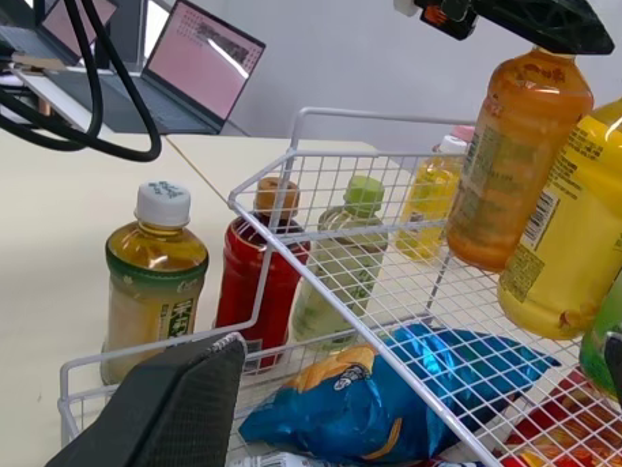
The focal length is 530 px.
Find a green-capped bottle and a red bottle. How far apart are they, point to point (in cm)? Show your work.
Green-capped bottle: pixel (155, 258), depth ≈ 31.0 cm
Red bottle: pixel (242, 244), depth ≈ 36.1 cm
Offset in the image plane ≈ 4.0 cm
Depth offset = 36.1 - 31.0 = 5.1 cm
Straight-line distance = √(offset in the image plane² + depth offset²) = √(4.0² + 5.1²) = 6.5 cm
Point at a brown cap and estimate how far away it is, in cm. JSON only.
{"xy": [262, 203], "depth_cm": 32.8}
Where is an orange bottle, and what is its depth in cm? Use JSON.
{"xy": [539, 94], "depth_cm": 27.8}
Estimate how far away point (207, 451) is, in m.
0.081
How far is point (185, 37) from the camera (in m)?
1.209
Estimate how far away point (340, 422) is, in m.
0.284
